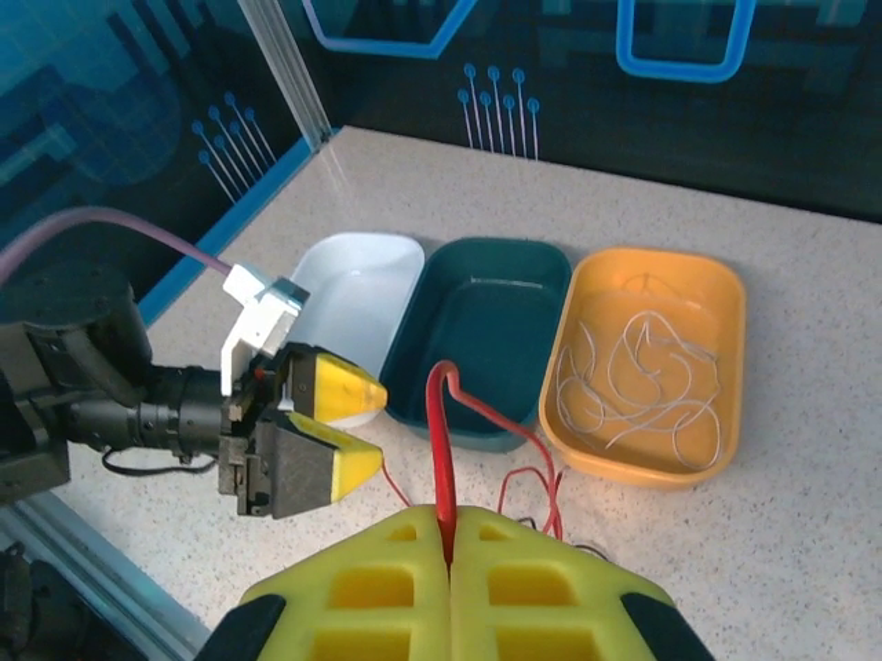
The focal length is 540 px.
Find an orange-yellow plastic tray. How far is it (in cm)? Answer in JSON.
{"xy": [620, 282], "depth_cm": 59.5}
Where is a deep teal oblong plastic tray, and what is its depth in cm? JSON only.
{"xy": [485, 306], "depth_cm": 64.3}
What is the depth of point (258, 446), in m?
0.301
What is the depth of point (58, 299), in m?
0.290
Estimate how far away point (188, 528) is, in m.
0.560
